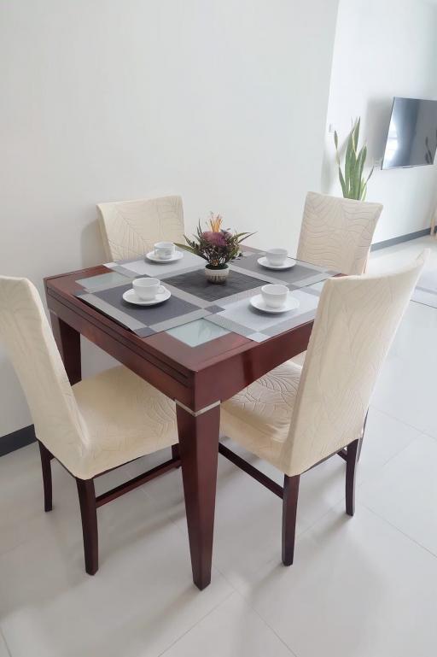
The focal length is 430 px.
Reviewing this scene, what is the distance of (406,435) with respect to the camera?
2.07 m

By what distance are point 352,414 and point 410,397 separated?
1.19m

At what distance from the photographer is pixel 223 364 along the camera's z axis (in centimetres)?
113

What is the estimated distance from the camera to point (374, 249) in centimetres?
488

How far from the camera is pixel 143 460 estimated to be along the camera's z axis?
190 centimetres

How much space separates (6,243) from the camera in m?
1.72

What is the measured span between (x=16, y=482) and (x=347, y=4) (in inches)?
161

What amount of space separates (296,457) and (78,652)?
2.66 feet

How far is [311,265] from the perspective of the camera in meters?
1.89

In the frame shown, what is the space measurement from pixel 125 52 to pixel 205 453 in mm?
1654

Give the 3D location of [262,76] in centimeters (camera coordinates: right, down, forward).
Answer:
(24, -136, 235)

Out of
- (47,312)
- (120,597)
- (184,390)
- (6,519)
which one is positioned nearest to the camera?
(184,390)

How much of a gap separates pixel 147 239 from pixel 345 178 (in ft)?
8.02

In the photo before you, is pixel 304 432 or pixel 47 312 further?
pixel 47 312

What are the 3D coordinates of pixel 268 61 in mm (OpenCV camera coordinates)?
(270, -1441, 2352)

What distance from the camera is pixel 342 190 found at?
12.6ft

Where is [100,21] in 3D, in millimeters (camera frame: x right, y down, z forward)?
(-465, -1206, 1710)

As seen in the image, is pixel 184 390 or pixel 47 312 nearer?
pixel 184 390

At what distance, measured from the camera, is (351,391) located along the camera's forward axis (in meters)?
1.24

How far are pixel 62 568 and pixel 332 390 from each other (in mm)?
1066

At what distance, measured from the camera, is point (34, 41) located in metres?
1.58

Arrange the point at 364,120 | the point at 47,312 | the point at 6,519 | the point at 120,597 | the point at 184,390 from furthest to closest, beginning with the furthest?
1. the point at 364,120
2. the point at 47,312
3. the point at 6,519
4. the point at 120,597
5. the point at 184,390

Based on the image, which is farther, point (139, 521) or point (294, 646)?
point (139, 521)
